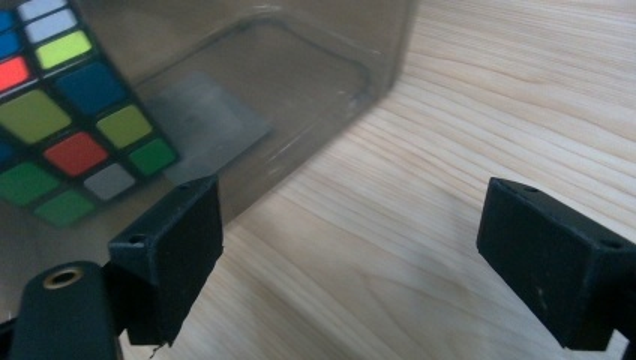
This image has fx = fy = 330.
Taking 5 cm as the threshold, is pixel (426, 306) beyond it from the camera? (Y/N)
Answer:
Y.
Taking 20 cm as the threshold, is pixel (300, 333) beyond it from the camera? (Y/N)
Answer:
N.
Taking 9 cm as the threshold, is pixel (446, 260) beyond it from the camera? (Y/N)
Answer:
Y.
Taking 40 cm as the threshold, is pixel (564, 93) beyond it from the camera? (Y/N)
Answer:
N.
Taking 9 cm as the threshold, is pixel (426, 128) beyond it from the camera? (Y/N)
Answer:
Y.
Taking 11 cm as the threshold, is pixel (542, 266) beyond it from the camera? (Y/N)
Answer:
N.
